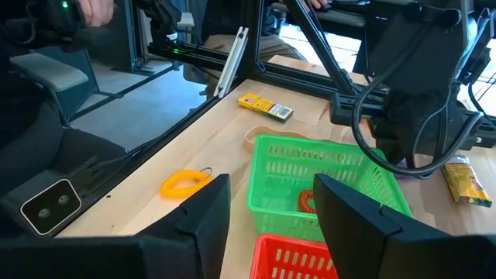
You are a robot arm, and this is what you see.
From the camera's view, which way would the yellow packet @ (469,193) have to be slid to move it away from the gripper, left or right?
Right
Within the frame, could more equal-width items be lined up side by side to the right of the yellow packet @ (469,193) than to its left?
No
